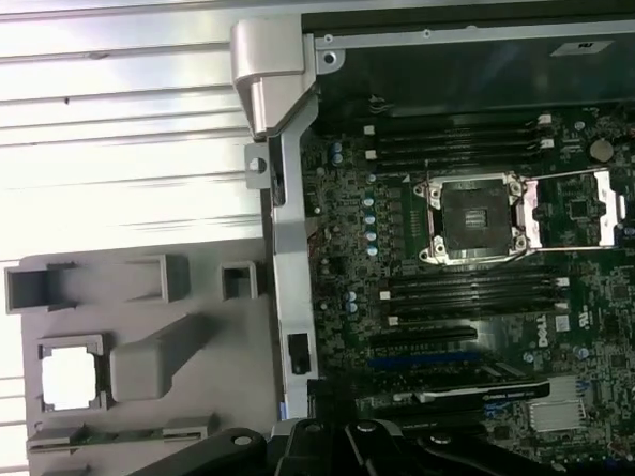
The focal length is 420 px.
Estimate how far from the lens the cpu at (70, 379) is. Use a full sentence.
Judging by eye, the cpu at (70, 379) is 34.0 cm from the camera.

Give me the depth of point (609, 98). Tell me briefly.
Point (609, 98) lies at roughly 36.1 cm from the camera.

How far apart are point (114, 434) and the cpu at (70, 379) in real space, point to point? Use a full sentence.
The segment joining point (114, 434) and the cpu at (70, 379) has a length of 6.0 cm.

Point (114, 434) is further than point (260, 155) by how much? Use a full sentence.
Measured from the camera, point (114, 434) sits behind point (260, 155) by 12.7 cm.

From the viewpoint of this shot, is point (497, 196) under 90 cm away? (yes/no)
Yes

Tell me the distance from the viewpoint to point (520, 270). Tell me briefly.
The camera is separated from point (520, 270) by 36.4 cm.

